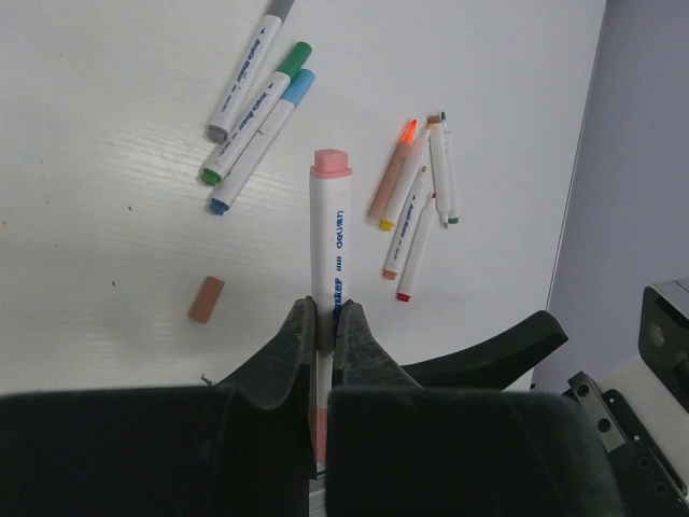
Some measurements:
distance camera the spot at (120, 189)
A: 0.435 meters
B: 0.238 meters
C: 0.796 meters
B
distance camera the spot at (369, 99)
A: 0.350 meters
B: 0.160 meters
A
distance camera the spot at (270, 388)
A: 0.126 meters
B: 0.075 meters
C: 0.213 meters
B
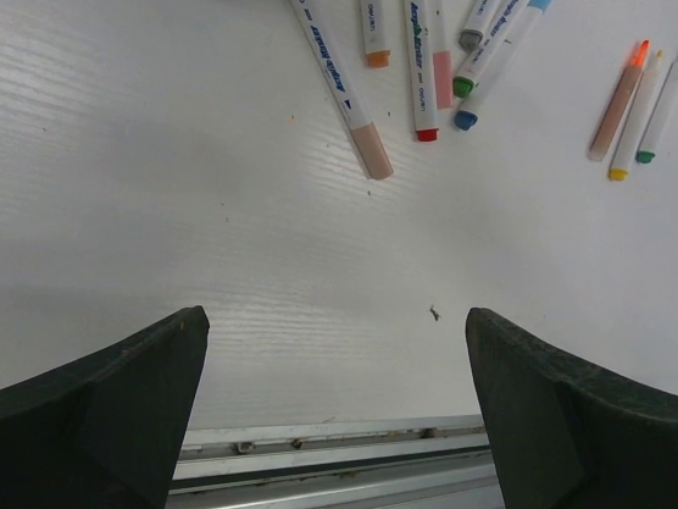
distance camera the spot at (344, 12)
A: 0.240 meters
B: 0.491 meters
A
distance camera the spot at (107, 254)
A: 0.203 meters
B: 0.076 meters
C: 0.046 meters
D: 0.124 meters
A
distance camera the spot at (346, 194)
A: 0.532 meters
B: 0.257 meters
C: 1.103 meters
B
